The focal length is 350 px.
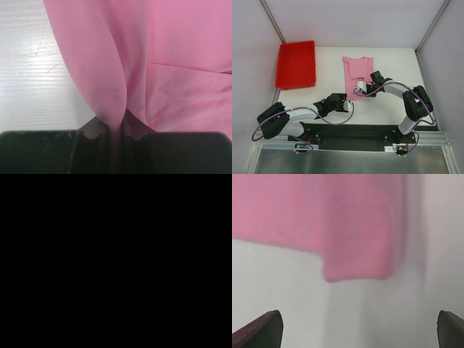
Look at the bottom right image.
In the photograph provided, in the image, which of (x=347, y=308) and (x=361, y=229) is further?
(x=347, y=308)

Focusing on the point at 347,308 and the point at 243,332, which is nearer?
the point at 243,332

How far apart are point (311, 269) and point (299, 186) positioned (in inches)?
2.13

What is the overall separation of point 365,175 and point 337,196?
1.8 centimetres

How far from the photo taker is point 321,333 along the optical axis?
0.23m

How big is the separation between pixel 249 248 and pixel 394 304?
0.454 ft

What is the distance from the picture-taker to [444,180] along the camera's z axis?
6.42 inches

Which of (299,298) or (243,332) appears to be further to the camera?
(299,298)

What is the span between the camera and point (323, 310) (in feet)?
0.74

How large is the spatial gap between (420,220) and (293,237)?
9.6 cm

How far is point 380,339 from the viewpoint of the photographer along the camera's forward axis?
0.20 metres

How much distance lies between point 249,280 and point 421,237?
6.21 inches

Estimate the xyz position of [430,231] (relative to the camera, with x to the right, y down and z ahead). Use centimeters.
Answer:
(4.2, -1.4, 17.1)

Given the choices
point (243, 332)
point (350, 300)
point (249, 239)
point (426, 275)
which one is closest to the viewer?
point (243, 332)

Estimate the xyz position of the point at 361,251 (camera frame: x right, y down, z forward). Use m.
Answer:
(0.007, -0.004, 0.176)

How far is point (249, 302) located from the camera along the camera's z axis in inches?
11.06

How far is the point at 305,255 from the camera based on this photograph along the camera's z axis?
23.3cm

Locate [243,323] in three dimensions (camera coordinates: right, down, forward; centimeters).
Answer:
(-8.8, 5.4, 29.0)

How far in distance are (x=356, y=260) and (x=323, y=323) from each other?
0.224ft

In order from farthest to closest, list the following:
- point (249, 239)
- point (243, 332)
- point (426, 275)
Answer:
point (249, 239), point (426, 275), point (243, 332)

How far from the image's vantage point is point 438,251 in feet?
0.55

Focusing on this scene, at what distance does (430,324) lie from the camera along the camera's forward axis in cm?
17.5

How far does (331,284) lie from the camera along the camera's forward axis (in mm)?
220
